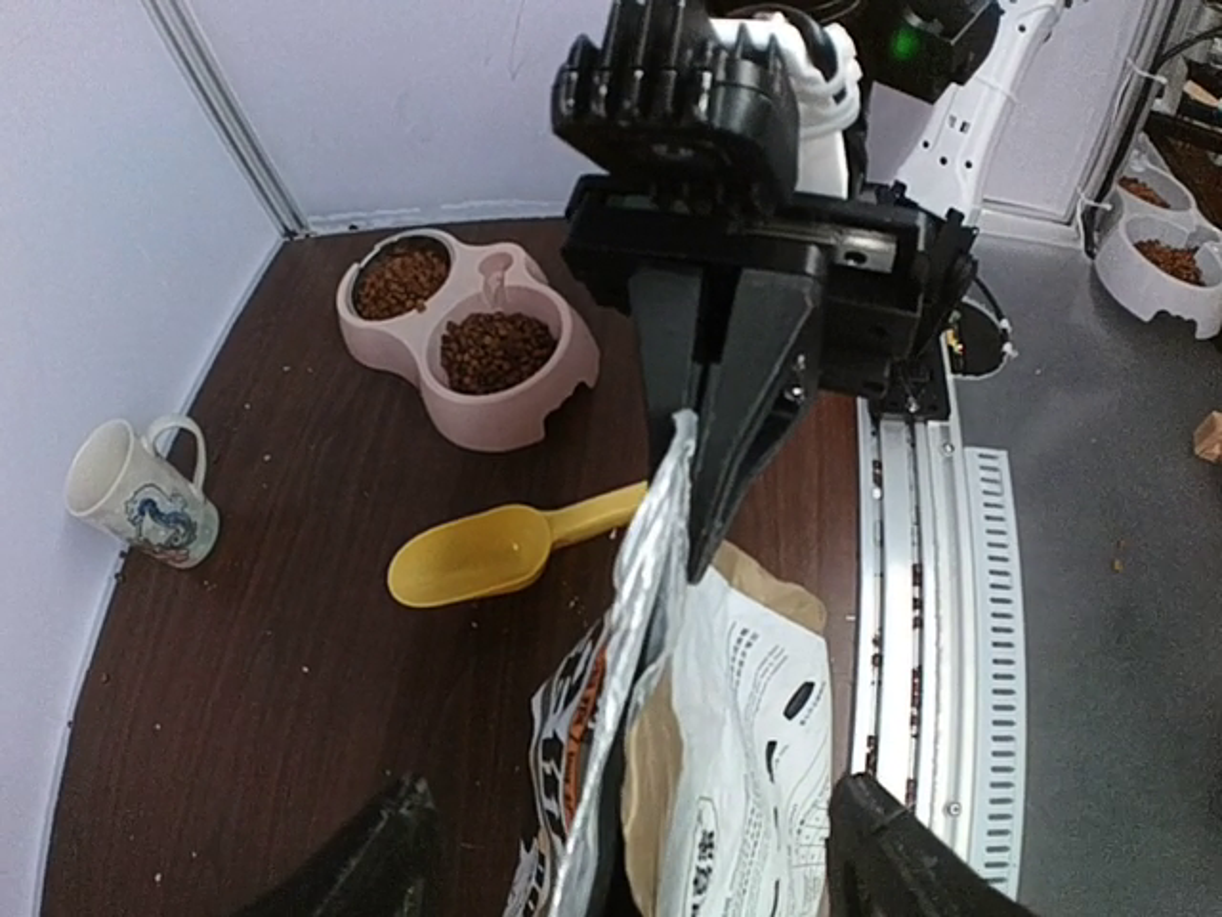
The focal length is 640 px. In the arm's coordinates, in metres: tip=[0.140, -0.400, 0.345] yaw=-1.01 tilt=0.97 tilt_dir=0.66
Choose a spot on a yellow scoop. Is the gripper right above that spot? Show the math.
Yellow scoop: at (493, 553)
Going straight down, the gripper lands at: (705, 818)
Error right in the picture ≈ -0.145 m
Error up in the picture ≈ 0.183 m
Picture right, in the arm's axes = (cos(yaw), sin(yaw)) = (cos(-1.01), sin(-1.01)) = (0.532, -0.847)
Picture up, in the arm's axes = (-sin(yaw), cos(yaw)) = (0.847, 0.532)
Move = error right · picture right + error up · picture up = -0.145 · (0.532, -0.847) + 0.183 · (0.847, 0.532) = (0.078, 0.220) m
New position = tip + move = (0.140, -0.400) + (0.078, 0.220) = (0.218, -0.180) m
Distance to move = √(0.078² + 0.220²) = 0.233 m
Lined up (within 0.02 m)? 0.233 ≥ 0.02, so no
